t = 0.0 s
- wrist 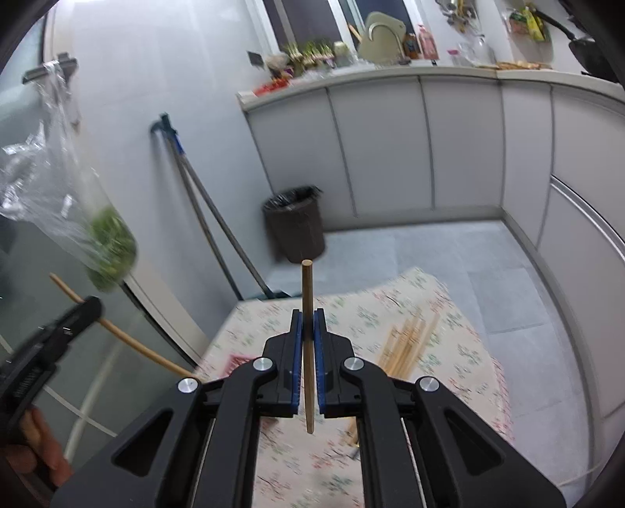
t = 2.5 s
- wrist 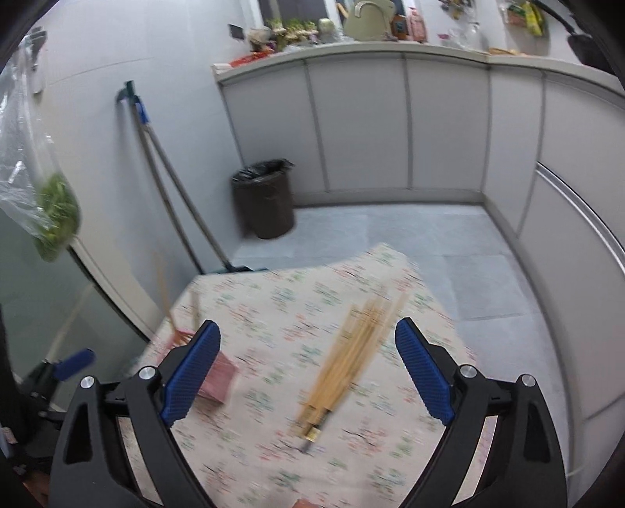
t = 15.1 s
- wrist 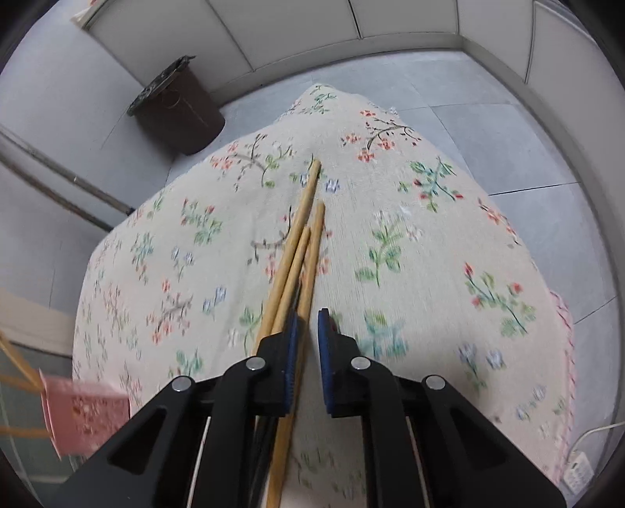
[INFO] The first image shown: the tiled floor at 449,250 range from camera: 93.2 centimetres
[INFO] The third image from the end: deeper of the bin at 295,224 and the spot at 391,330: The bin at 295,224
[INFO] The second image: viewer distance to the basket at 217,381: 30.0 centimetres
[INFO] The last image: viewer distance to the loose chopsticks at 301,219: 14.9 centimetres
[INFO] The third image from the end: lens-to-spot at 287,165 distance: 110.9 centimetres
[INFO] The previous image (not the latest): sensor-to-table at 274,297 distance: 44.6 centimetres
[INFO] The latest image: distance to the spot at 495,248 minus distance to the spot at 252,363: 2.8 centimetres
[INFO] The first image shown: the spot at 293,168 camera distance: 111.3 centimetres
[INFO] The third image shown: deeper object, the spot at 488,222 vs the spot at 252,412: The spot at 488,222
